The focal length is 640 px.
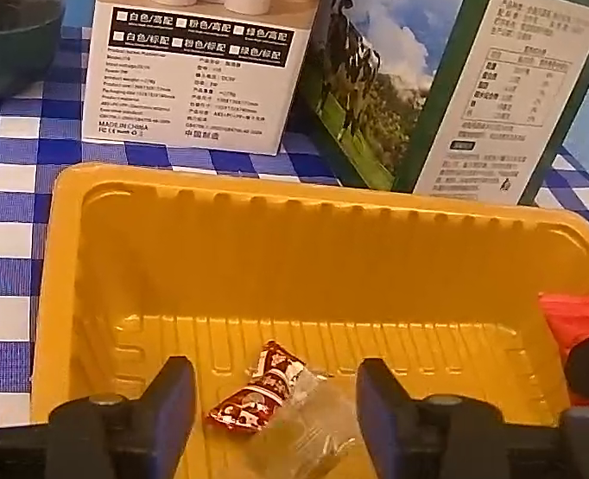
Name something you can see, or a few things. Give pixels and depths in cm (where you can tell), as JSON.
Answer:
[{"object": "yellow tray", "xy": [211, 221], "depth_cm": 27.2}, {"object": "green milk carton", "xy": [470, 40], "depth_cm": 32.2}, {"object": "white carton", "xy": [202, 5], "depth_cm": 35.6}, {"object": "clear wrapper", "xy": [297, 442]}, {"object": "small red-and-white candy", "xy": [260, 399], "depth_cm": 26.0}]

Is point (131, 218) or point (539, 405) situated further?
point (539, 405)

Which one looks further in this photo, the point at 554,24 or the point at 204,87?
the point at 204,87

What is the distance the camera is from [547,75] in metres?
0.358

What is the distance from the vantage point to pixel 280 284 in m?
0.299

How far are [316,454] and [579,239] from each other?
0.181 meters

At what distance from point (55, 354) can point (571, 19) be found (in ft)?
1.051

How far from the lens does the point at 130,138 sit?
0.403m

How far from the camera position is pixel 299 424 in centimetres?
25.8

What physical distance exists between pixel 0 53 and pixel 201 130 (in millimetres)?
142

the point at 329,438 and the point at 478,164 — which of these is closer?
the point at 329,438

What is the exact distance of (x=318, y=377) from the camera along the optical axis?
274 millimetres

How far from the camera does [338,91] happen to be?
1.385ft

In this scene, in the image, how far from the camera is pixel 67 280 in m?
0.212

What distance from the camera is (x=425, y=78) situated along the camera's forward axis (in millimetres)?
338

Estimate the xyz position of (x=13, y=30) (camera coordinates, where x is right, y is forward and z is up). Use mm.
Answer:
(-178, 367, 131)

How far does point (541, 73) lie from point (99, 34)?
0.861ft

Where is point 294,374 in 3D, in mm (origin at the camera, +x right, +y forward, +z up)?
(0, 270, -57)
